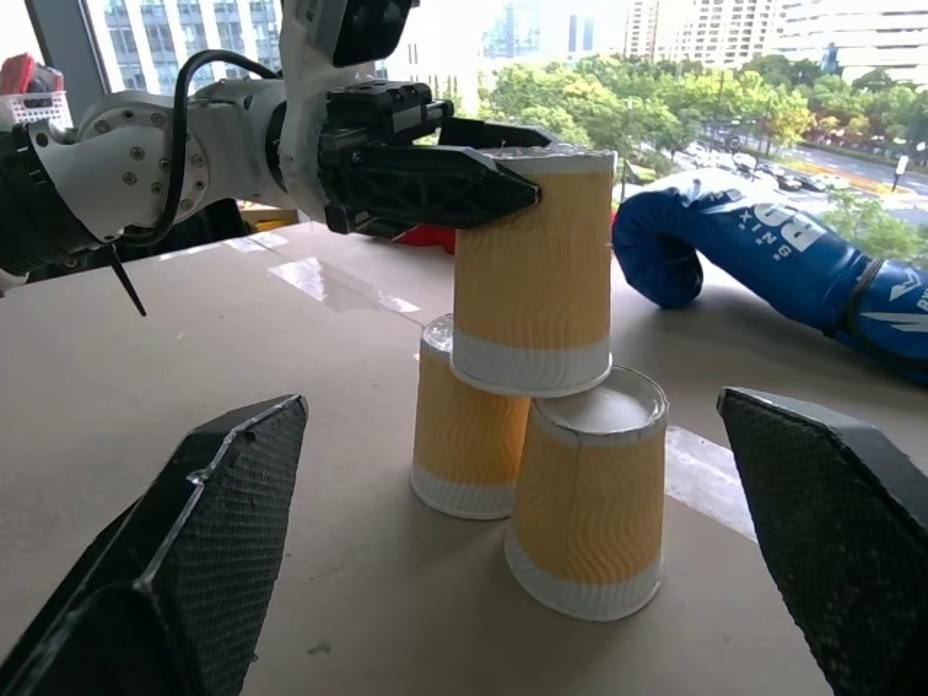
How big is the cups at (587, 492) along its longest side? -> 8.8 cm
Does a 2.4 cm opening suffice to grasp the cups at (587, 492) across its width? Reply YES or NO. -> NO
